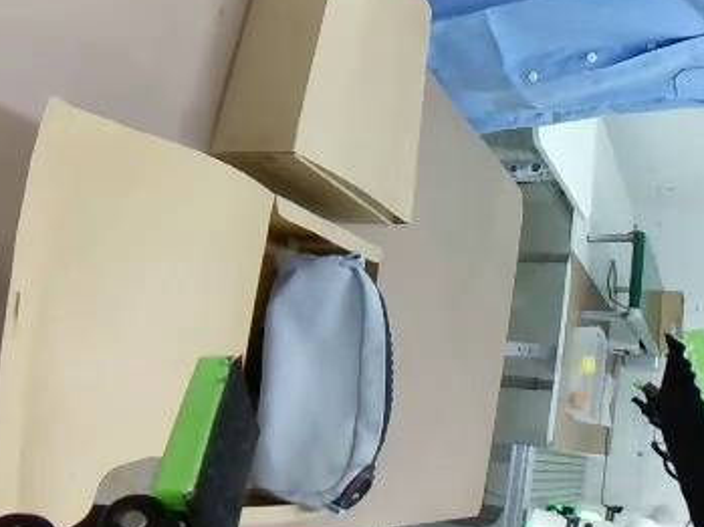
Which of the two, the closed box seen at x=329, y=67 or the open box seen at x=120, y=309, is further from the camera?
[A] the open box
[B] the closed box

B

